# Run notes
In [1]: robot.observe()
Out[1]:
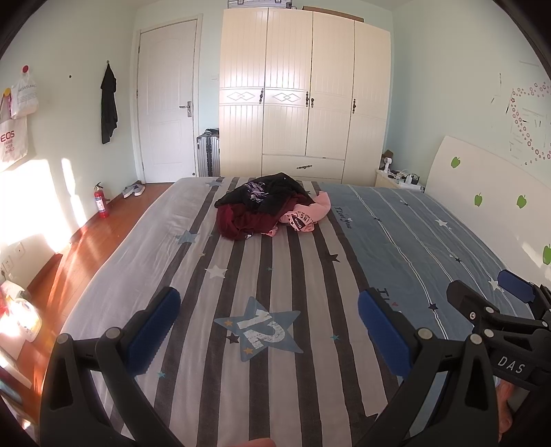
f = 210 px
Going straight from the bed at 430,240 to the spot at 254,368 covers 38 inches.
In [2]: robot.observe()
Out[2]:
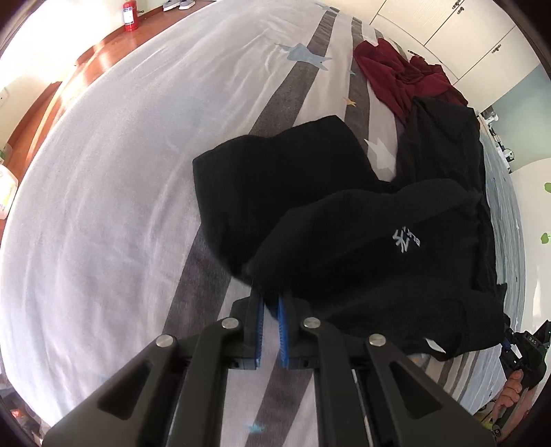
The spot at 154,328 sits 6 inches from the camera.
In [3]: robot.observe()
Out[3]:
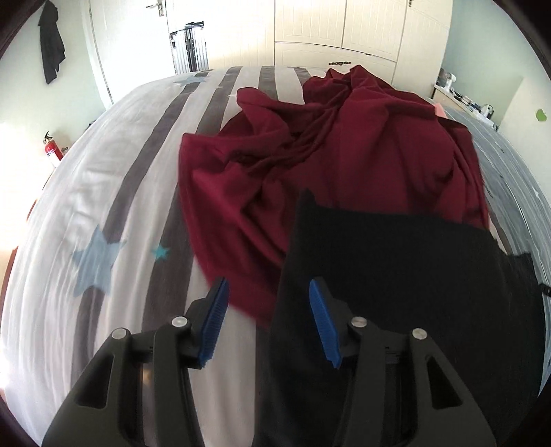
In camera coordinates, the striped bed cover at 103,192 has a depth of 9 inches.
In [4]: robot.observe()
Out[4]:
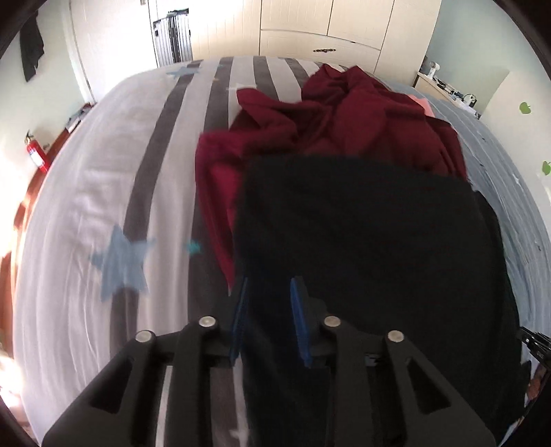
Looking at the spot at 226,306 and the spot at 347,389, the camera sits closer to the spot at 347,389.
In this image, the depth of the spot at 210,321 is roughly 3 inches.
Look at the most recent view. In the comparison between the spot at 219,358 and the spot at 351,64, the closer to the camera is the spot at 219,358.
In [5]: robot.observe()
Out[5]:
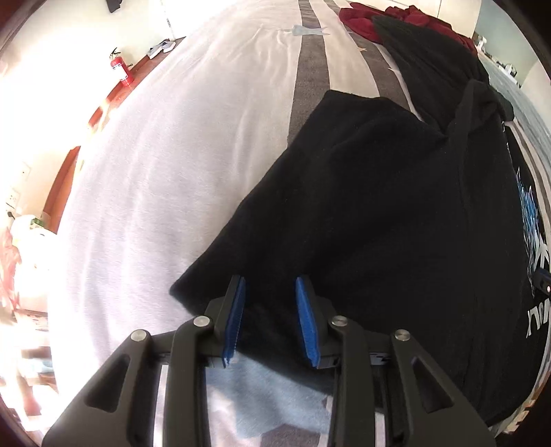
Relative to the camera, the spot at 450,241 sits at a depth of 5 inches.
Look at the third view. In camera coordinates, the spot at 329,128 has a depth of 9 inches.
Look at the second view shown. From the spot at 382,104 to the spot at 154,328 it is 19 inches.
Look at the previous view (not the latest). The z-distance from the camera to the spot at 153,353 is 2 inches.
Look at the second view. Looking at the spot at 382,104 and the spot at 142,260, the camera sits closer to the spot at 142,260.
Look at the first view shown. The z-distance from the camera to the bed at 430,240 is 32 inches.
